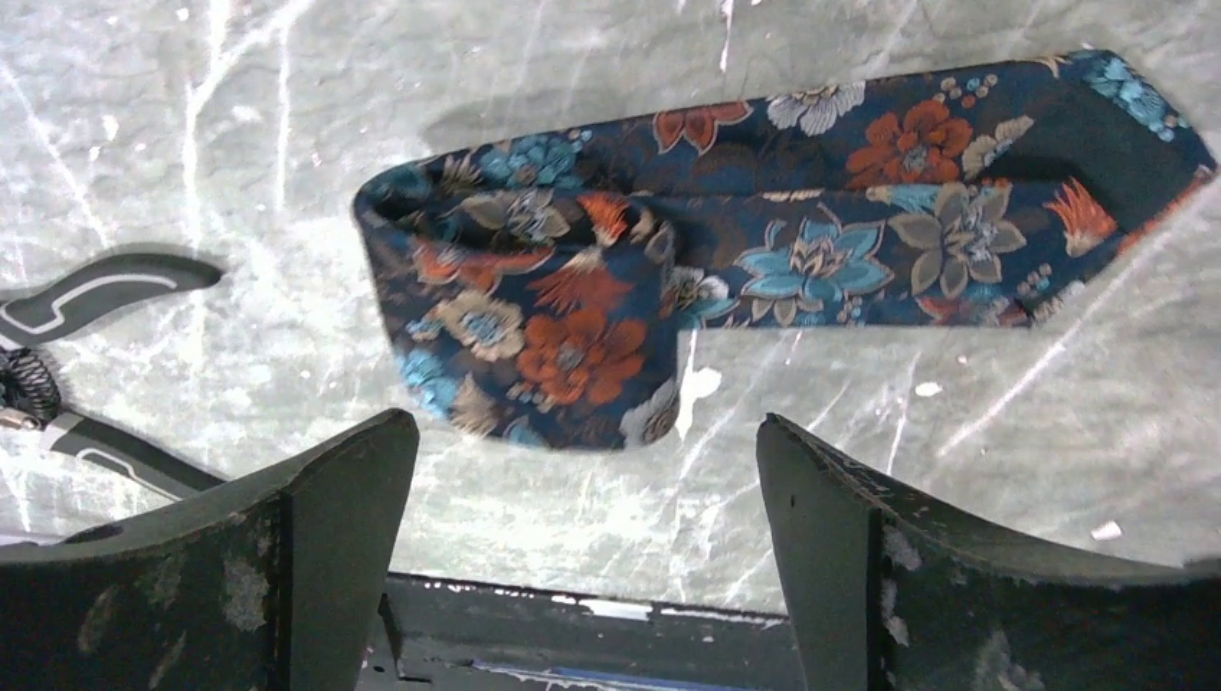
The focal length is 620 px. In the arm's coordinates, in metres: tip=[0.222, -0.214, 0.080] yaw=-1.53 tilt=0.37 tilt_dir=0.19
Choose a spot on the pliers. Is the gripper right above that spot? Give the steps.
Pliers: at (115, 281)
Going straight down, the gripper lands at: (588, 390)
Offset right in the picture ≈ -0.173 m
Offset up in the picture ≈ 0.001 m
Picture right, in the arm's axes = (cos(yaw), sin(yaw)) = (cos(-1.53), sin(-1.53)) = (0.041, -0.999)
Picture up, in the arm's axes = (-sin(yaw), cos(yaw)) = (0.999, 0.041)
Move = offset right * picture right + offset up * picture up = -0.173 * (0.041, -0.999) + 0.001 * (0.999, 0.041) = (-0.006, 0.173) m
New position = tip + move = (0.222, -0.214) + (-0.006, 0.173) = (0.216, -0.041) m
Length of the move = sqrt((-0.006)^2 + 0.173^2) = 0.173 m
Lined up (within 0.02 m)? 0.173 >= 0.02, so no
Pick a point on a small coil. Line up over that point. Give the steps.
Small coil: at (32, 395)
Going straight down, the gripper lands at: (588, 390)
Offset right in the picture ≈ -0.240 m
Offset up in the picture ≈ -0.056 m
Picture right, in the arm's axes = (cos(yaw), sin(yaw)) = (cos(-1.53), sin(-1.53)) = (0.041, -0.999)
Picture up, in the arm's axes = (-sin(yaw), cos(yaw)) = (0.999, 0.041)
Move = offset right * picture right + offset up * picture up = -0.240 * (0.041, -0.999) + (-0.056) * (0.999, 0.041) = (-0.066, 0.237) m
New position = tip + move = (0.222, -0.214) + (-0.066, 0.237) = (0.156, 0.023) m
Length of the move = sqrt((-0.066)^2 + 0.237^2) = 0.246 m
Lined up to begin with (within 0.02 m)? 0.246 >= 0.02, so no
